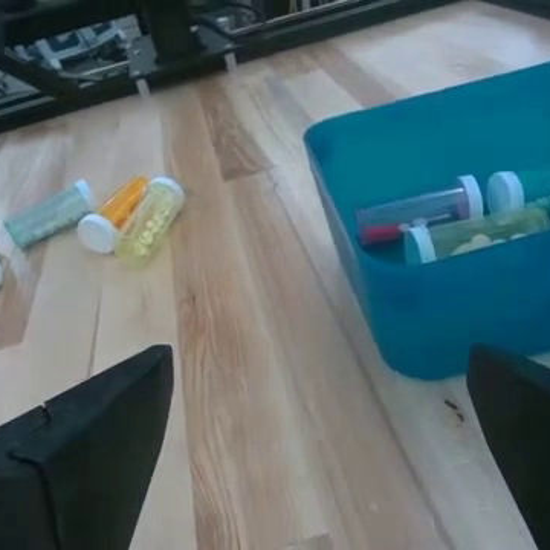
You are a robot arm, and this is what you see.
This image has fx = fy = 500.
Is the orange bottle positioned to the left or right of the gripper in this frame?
left
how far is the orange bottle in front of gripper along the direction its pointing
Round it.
8 inches
